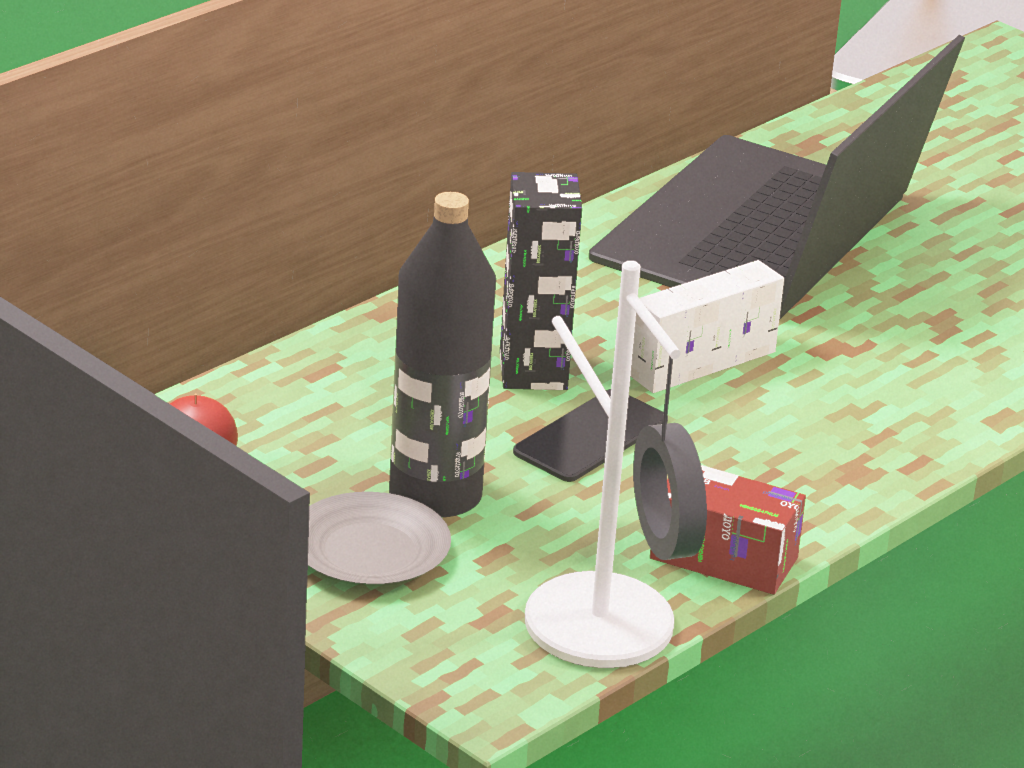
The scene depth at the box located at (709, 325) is three hundred sixteen centimetres.
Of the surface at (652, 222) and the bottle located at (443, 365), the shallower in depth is the bottle located at (443, 365).
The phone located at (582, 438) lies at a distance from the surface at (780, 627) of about one hundred thirteen centimetres.
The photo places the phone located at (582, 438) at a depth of three hundred six centimetres.
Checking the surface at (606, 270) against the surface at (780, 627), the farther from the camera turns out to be the surface at (780, 627).
